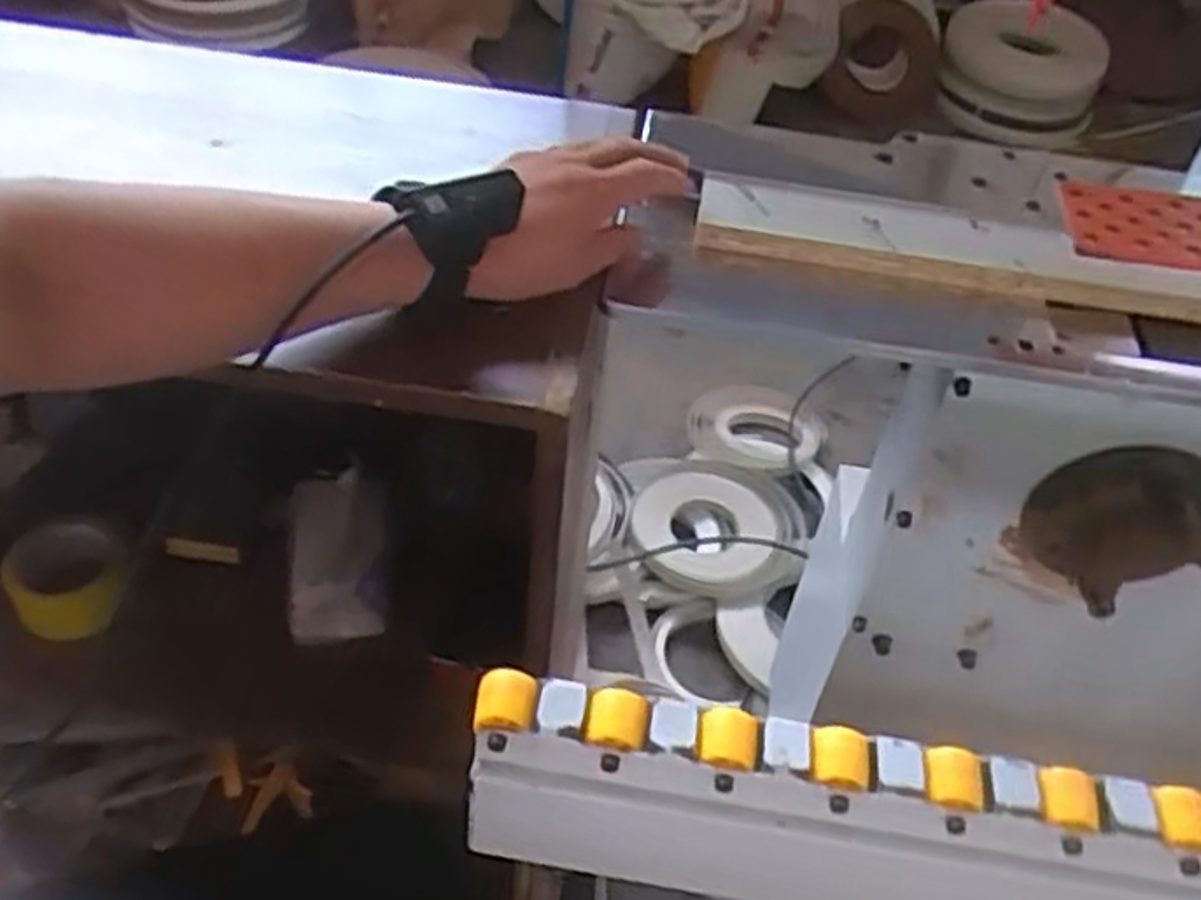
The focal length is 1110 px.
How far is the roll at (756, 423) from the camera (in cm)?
195.9
